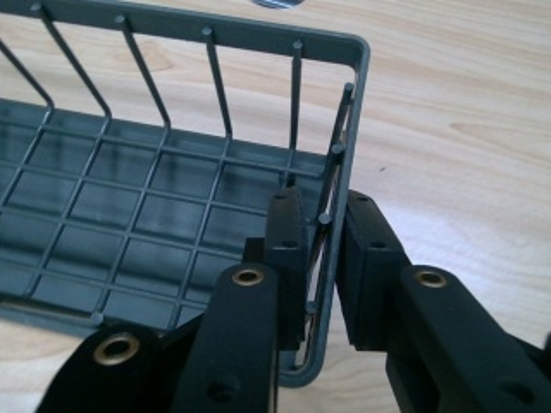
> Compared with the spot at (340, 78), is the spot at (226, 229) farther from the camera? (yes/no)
no
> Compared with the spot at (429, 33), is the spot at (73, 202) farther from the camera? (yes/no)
no
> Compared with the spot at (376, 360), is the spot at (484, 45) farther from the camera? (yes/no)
yes
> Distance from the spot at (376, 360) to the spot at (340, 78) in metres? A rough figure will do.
0.16
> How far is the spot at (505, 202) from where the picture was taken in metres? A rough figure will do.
0.19
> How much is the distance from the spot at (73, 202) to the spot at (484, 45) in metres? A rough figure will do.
0.26
